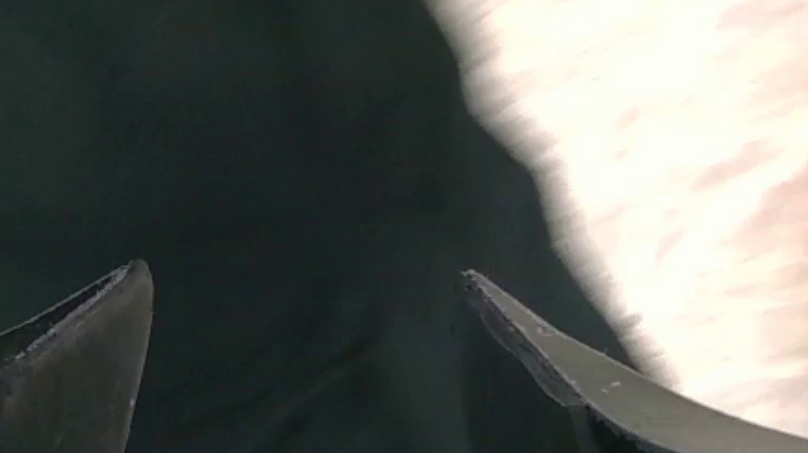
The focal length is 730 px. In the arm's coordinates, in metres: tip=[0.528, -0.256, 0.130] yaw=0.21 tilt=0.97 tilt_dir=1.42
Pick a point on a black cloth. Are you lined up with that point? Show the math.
Black cloth: pixel (80, 13)
Where the gripper would land if lowered straight down: (163, 250)
Error right in the image ≈ -0.028 m
Error up in the image ≈ 0.078 m
Image right, in the arm's axes = (cos(yaw), sin(yaw)) = (cos(0.21), sin(0.21)) = (0.978, 0.208)
Image up, in the arm's axes = (-sin(yaw), cos(yaw)) = (-0.208, 0.978)
Move = error right × image right + error up × image up = -0.028 × (0.978, 0.208) + 0.078 × (-0.208, 0.978) = (-0.044, 0.070) m
New position = tip + move = (0.528, -0.256) + (-0.044, 0.070) = (0.484, -0.186) m
Distance to move = √((-0.044)² + 0.070²) = 0.083 m
Lined up (within 0.02 m)? 0.083 ≥ 0.02, so no
